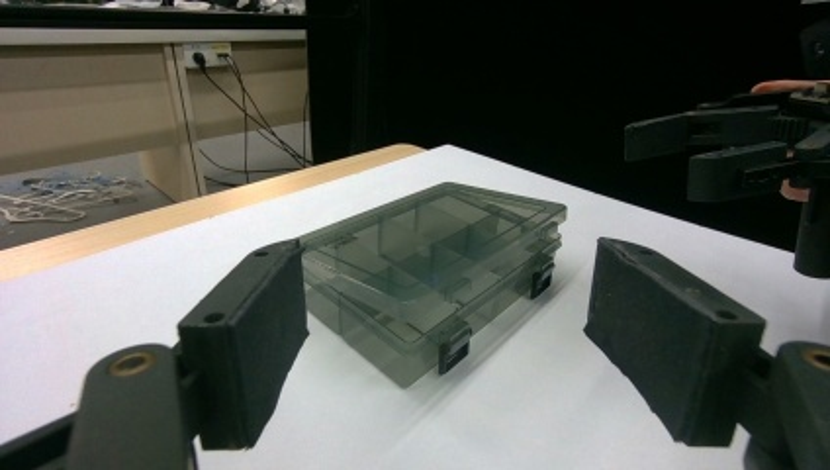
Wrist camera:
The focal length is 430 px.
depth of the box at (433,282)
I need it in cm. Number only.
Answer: 25.7
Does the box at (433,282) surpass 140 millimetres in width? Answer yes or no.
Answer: yes
